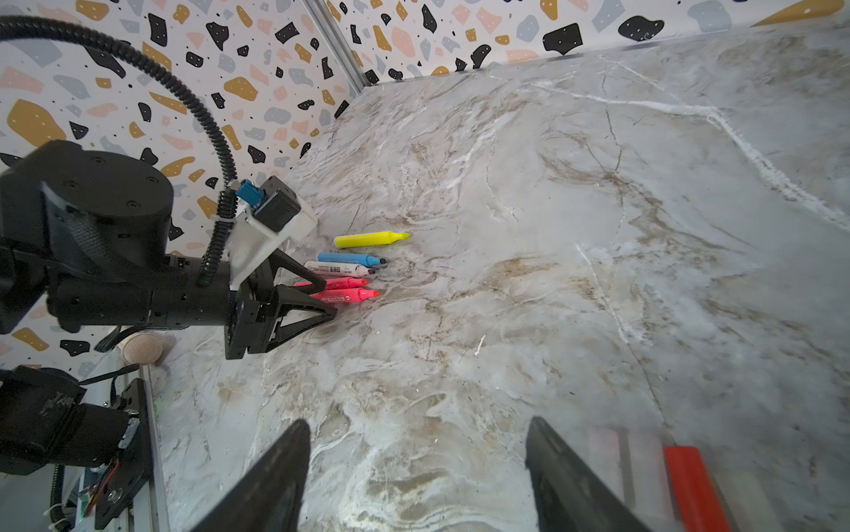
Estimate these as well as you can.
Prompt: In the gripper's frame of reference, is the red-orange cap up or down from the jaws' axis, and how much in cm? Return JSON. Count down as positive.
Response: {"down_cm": 6.9}

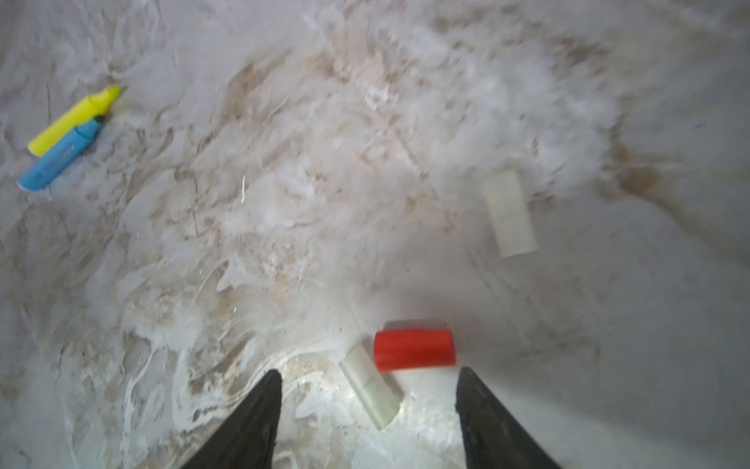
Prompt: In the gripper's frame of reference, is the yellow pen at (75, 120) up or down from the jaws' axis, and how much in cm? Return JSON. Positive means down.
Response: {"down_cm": -6.7}

